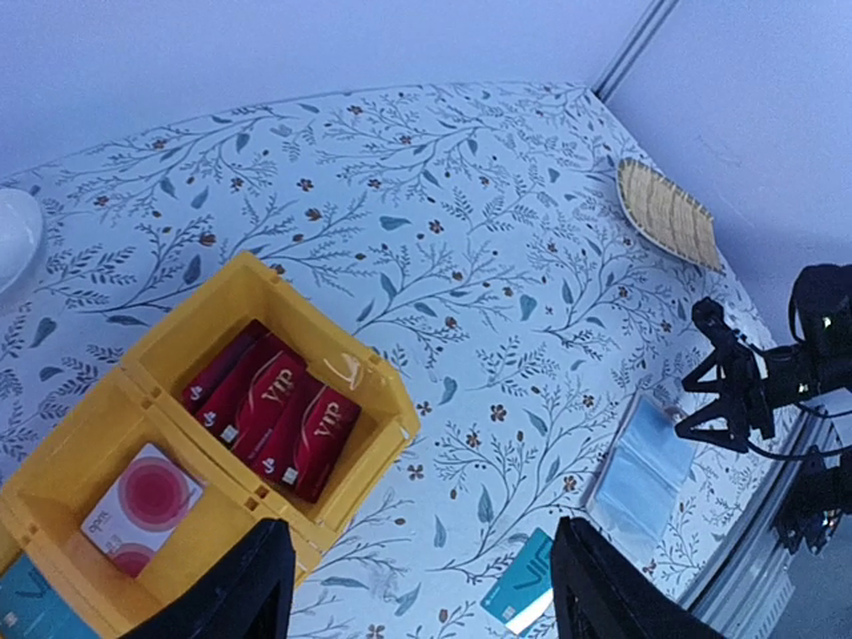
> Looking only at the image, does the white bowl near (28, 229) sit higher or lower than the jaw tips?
In the image, the white bowl near (28, 229) appears higher than the jaw tips.
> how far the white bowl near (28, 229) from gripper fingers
It measures 0.373 m.
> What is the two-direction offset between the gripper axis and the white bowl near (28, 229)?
The gripper should go 0.313 m to the left and 0.035 m up.
